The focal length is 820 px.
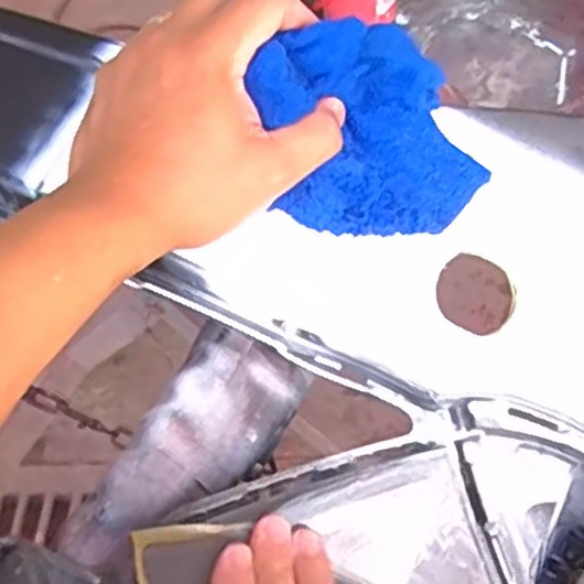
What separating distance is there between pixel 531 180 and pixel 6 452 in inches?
40.97

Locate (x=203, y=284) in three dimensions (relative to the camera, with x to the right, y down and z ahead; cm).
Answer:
(-4.5, -0.4, 42.2)

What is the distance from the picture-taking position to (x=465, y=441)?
0.429 meters

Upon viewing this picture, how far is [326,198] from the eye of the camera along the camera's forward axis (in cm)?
40.3

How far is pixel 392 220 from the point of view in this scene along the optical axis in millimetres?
408

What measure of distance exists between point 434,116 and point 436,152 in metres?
0.023

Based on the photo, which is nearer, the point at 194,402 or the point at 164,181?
the point at 164,181

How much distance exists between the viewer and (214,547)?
36.1 centimetres

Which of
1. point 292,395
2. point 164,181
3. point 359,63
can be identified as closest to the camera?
point 164,181

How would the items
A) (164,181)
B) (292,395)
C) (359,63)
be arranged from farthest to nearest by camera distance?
(292,395) → (359,63) → (164,181)

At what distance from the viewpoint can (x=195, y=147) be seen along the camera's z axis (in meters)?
0.358

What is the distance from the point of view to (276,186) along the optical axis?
0.373 m

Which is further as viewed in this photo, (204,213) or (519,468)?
(519,468)

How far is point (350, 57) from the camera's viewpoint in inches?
15.48

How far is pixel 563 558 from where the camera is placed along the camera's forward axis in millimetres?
523

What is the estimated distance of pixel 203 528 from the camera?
14.40 inches

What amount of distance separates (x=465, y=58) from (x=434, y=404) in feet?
6.854

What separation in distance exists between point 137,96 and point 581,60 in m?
2.171

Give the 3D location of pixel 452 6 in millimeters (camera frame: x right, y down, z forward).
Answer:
(508, -907, 2537)

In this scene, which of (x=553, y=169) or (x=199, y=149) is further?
(x=553, y=169)

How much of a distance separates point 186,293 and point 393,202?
0.384 ft

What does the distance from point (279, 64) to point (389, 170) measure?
0.084 meters

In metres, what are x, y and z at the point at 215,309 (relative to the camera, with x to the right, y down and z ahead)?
(-0.040, 0.009, 0.433)
